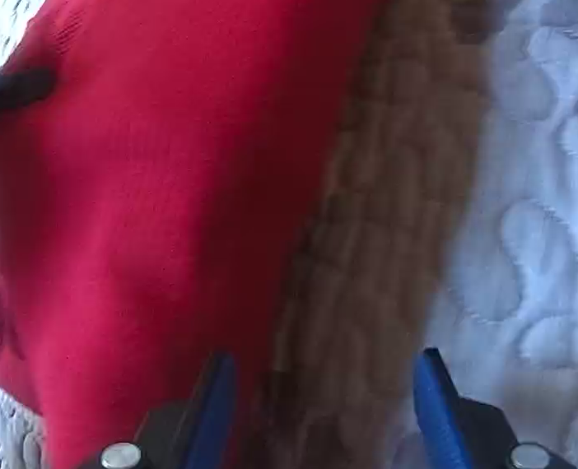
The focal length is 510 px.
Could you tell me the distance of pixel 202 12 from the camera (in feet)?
0.550

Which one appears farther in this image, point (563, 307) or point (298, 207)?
point (298, 207)

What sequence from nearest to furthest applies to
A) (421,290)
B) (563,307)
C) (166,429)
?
(166,429)
(563,307)
(421,290)

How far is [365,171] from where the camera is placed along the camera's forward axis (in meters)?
0.181

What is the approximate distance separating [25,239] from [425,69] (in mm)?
172

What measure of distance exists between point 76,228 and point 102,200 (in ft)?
0.055

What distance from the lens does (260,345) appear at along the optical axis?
161mm

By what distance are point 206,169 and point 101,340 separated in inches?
2.43

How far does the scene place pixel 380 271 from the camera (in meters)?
0.167

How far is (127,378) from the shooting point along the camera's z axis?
0.144 meters

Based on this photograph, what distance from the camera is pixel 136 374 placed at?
143 mm

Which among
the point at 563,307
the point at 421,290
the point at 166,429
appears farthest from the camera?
the point at 421,290

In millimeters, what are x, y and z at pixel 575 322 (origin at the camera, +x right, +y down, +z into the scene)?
(82, 25, 128)

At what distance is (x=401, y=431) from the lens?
14.9 cm

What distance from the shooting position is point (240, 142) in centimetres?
14.9

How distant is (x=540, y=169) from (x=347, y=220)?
7.0 centimetres

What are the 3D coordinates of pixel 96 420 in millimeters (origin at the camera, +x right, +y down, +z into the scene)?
(-61, 58, 144)

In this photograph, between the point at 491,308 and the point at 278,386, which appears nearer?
the point at 491,308

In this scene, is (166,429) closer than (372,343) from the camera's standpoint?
Yes

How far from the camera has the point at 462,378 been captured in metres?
0.142

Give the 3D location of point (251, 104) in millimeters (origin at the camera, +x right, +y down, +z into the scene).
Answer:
(-12, -39, 150)

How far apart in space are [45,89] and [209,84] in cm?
11.8

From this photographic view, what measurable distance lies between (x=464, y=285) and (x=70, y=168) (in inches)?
5.85
